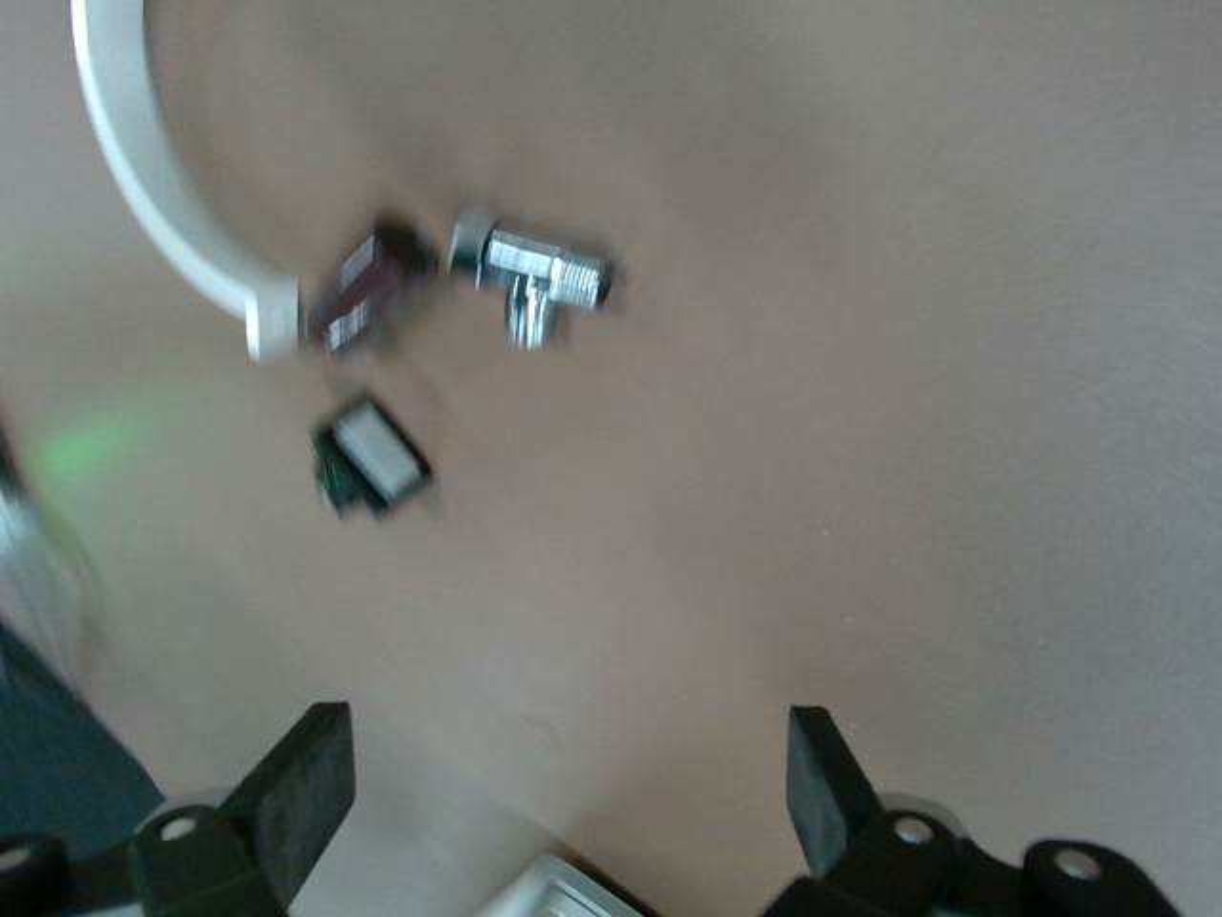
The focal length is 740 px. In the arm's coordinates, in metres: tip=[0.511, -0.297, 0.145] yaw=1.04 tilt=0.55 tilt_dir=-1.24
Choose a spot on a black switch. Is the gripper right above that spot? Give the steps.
Black switch: pixel (373, 455)
Where the gripper would land: (733, 453)
Offset right in the picture ≈ -0.161 m
Offset up in the picture ≈ -0.020 m
Picture right, in the arm's axes = (cos(yaw), sin(yaw)) = (cos(1.04), sin(1.04)) = (0.506, 0.862)
Picture up, in the arm's axes = (-sin(yaw), cos(yaw)) = (-0.862, 0.506)
Move = offset right * picture right + offset up * picture up = -0.161 * (0.506, 0.862) + (-0.020) * (-0.862, 0.506) = (-0.064, -0.149) m
Target = tip + move = (0.511, -0.297) + (-0.064, -0.149) = (0.447, -0.446) m
Length of the move = sqrt((-0.064)^2 + (-0.149)^2) = 0.162 m
Lined up (within 0.02 m)? 0.162 >= 0.02, so no
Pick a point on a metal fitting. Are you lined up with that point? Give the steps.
Metal fitting: pixel (537, 279)
Where the gripper would land: (733, 453)
Offset right in the picture ≈ -0.070 m
Offset up in the picture ≈ 0.067 m
Picture right, in the arm's axes = (cos(yaw), sin(yaw)) = (cos(1.04), sin(1.04)) = (0.506, 0.862)
Picture up, in the arm's axes = (-sin(yaw), cos(yaw)) = (-0.862, 0.506)
Move = offset right * picture right + offset up * picture up = -0.070 * (0.506, 0.862) + 0.067 * (-0.862, 0.506) = (-0.093, -0.026) m
Target = tip + move = (0.511, -0.297) + (-0.093, -0.026) = (0.418, -0.323) m
Length of the move = sqrt((-0.093)^2 + (-0.026)^2) = 0.097 m
Lined up (within 0.02 m)? 0.097 >= 0.02, so no
